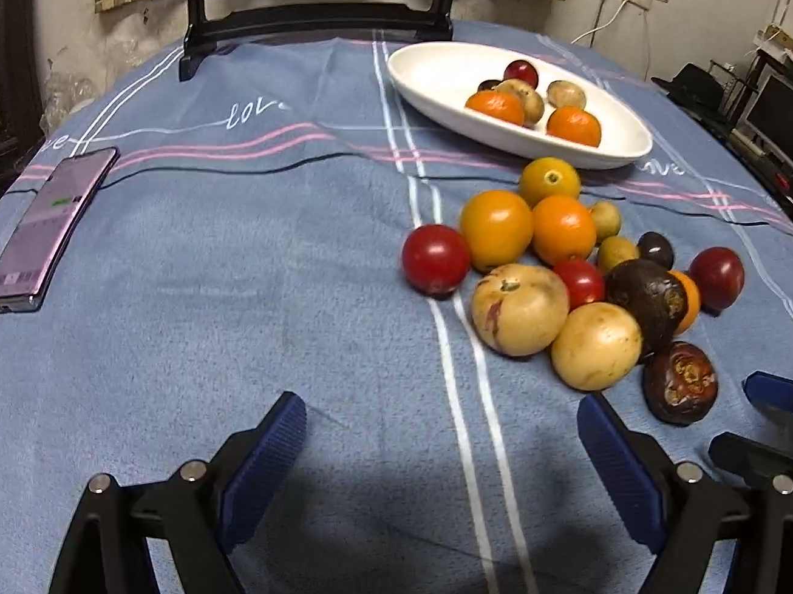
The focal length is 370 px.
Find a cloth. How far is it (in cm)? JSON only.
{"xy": [441, 540], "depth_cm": 10.4}
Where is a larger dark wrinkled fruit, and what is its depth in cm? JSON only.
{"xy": [677, 377], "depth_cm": 14.1}
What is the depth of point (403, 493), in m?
0.113
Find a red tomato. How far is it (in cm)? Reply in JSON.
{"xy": [435, 250], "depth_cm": 15.7}
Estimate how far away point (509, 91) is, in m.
0.267
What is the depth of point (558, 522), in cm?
11.3
